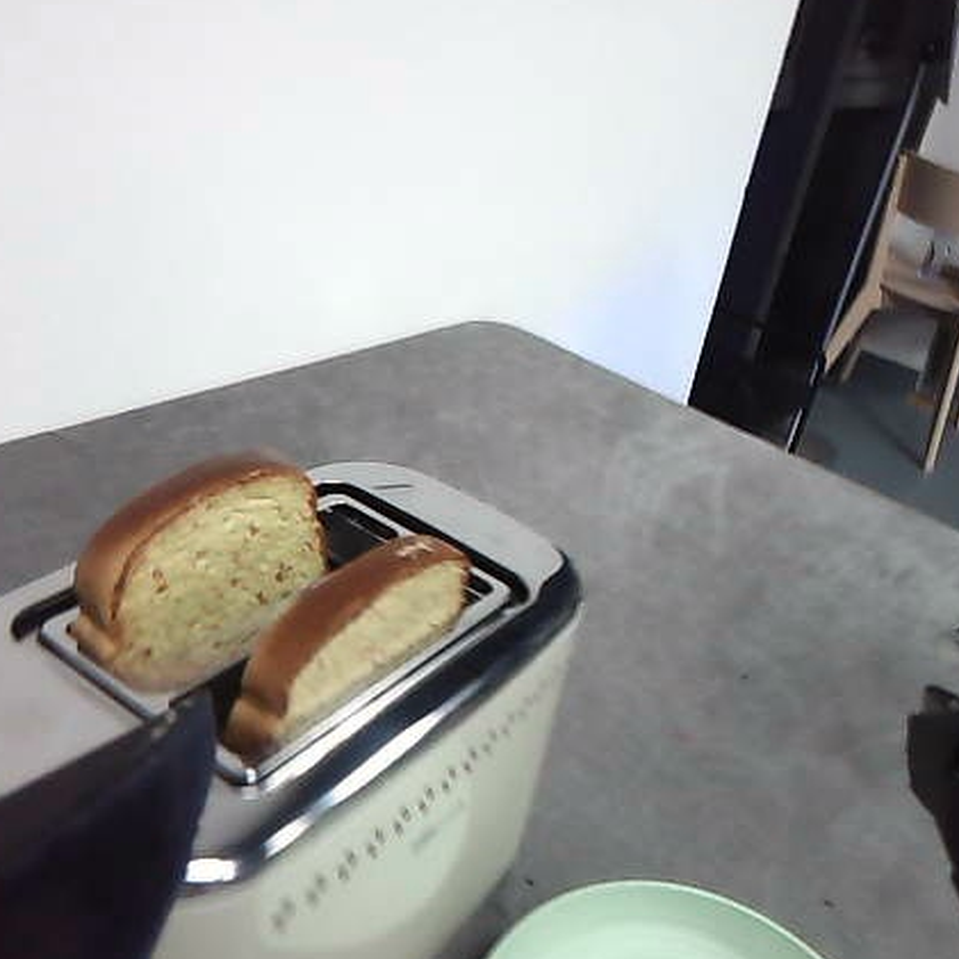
> What forward distance along the gripper's pointing direction separates the fingertips from the toaster? A rough figure will do.
Around 171 millimetres
> Measure how far the bread near (210, 554) is from the gripper's fingertips. A rough figure will do.
Around 286 millimetres
> right shift needed to reach the toaster?
No
> In the gripper's frame of reference, is the toaster up or down from the jaws' axis, and how much? A rough figure will do.
155 millimetres down
